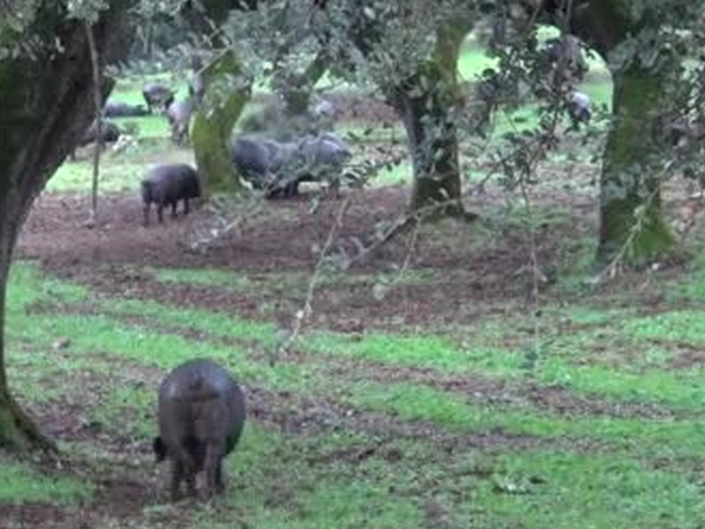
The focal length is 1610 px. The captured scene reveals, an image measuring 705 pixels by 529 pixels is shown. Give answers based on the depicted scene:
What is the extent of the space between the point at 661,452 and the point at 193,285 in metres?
9.68

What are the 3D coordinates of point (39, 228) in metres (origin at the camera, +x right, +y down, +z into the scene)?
(-4.86, -0.56, 25.14)

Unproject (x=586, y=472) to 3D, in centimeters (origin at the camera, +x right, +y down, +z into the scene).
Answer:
(141, 125, 961)

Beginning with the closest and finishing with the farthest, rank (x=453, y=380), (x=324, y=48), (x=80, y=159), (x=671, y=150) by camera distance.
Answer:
(x=671, y=150)
(x=324, y=48)
(x=453, y=380)
(x=80, y=159)

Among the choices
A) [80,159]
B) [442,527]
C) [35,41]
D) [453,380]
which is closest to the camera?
[35,41]

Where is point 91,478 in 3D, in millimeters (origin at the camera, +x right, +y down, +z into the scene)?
(-1513, 1241, 9329)

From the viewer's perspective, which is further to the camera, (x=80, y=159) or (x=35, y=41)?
(x=80, y=159)

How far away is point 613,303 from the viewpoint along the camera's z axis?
16.4 metres

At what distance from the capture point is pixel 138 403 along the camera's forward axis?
39.7 feet

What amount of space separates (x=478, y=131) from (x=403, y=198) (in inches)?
836

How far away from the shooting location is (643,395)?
40.2 ft

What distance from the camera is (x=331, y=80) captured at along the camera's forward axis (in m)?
5.38

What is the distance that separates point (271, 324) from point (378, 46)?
36.6ft

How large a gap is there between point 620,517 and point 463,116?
181 inches

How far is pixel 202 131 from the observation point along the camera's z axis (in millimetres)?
26136

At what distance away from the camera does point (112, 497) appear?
29.6 feet

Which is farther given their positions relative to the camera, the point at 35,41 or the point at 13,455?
the point at 13,455

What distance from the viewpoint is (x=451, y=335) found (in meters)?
15.4

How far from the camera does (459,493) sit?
9.20 metres

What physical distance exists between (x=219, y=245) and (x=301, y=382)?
875 cm

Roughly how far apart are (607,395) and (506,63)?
8.04 metres

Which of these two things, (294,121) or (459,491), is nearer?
(294,121)

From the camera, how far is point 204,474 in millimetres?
9035
